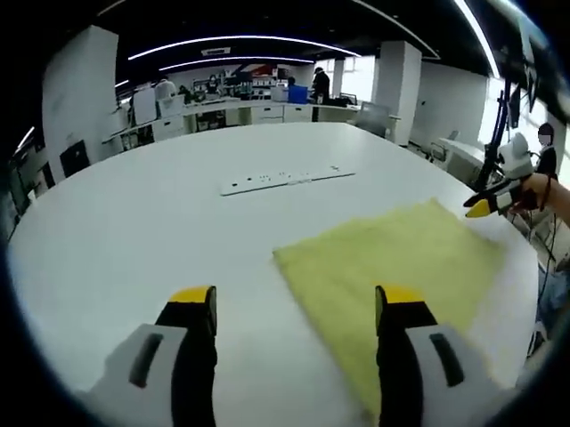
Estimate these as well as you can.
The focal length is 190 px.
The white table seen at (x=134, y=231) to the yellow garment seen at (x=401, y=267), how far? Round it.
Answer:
Approximately 0.40 meters
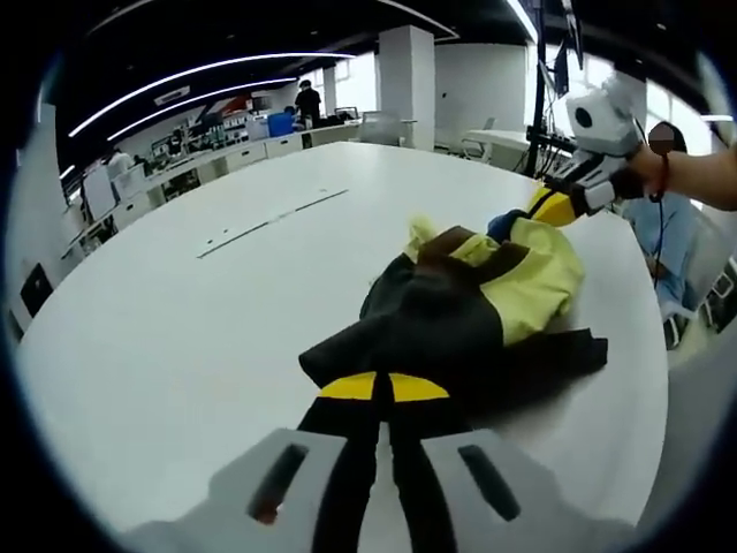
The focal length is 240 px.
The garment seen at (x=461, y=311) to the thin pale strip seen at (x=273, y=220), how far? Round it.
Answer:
Approximately 0.32 meters
